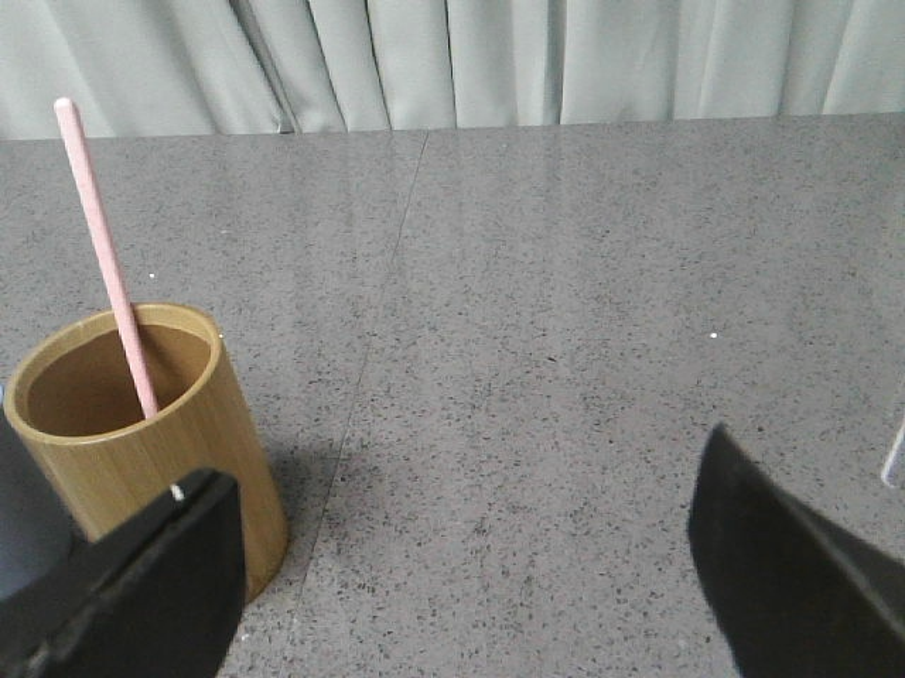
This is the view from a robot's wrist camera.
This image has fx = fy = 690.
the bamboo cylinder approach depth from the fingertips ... 0.120 m
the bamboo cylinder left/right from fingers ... left by 0.126 m
